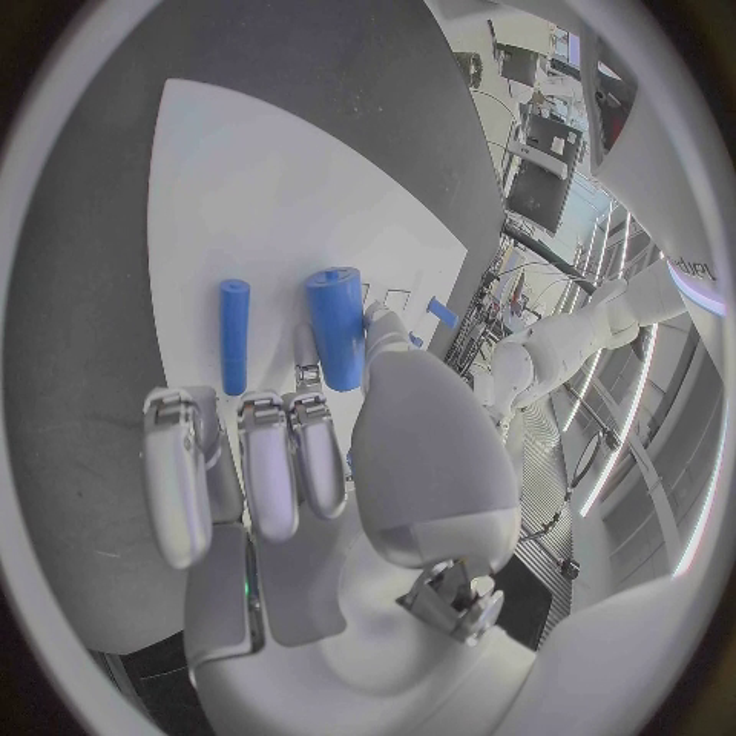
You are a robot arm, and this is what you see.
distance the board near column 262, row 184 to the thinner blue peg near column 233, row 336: 2 in
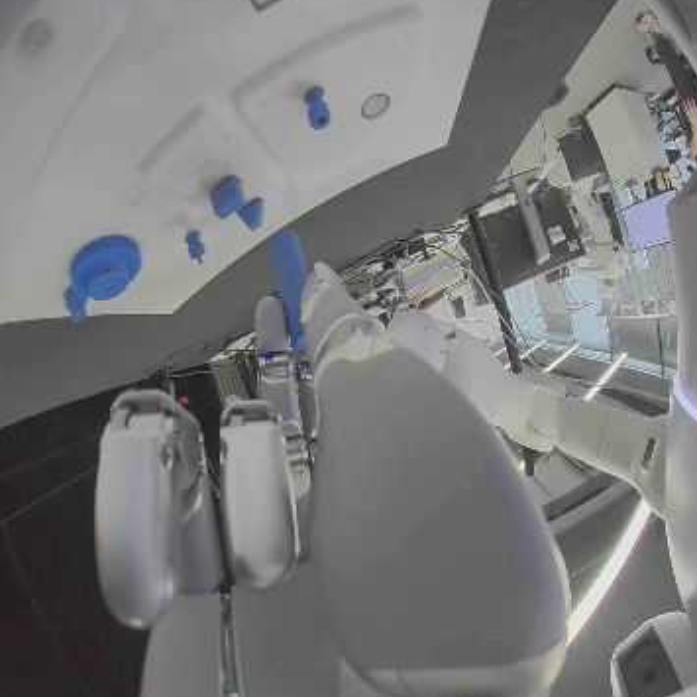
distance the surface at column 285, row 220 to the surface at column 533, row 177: 50 in
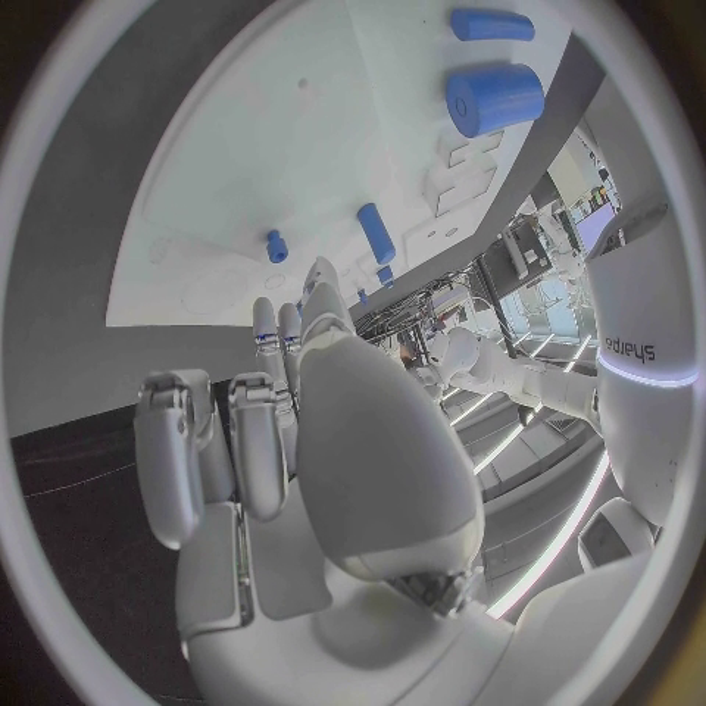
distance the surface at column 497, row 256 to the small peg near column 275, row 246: 59 in
